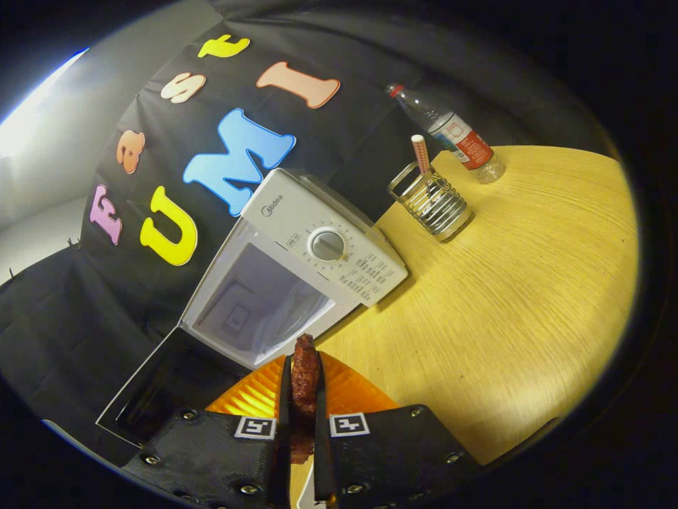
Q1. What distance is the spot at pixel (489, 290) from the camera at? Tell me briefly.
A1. Estimated at 20.1 cm.

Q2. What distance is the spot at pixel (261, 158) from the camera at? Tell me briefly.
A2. Estimated at 64.4 cm.

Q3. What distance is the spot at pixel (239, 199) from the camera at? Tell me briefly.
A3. Estimated at 68.8 cm.

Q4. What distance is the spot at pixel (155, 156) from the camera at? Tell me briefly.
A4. Estimated at 62.3 cm.

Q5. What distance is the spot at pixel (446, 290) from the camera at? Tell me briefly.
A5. Estimated at 25.5 cm.

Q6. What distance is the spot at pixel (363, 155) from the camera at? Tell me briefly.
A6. Estimated at 63.4 cm.

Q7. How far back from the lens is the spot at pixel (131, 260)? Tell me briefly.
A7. It's roughly 76.8 cm from the lens.

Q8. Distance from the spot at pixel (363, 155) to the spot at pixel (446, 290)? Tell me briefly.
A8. Looks like 54.4 cm.

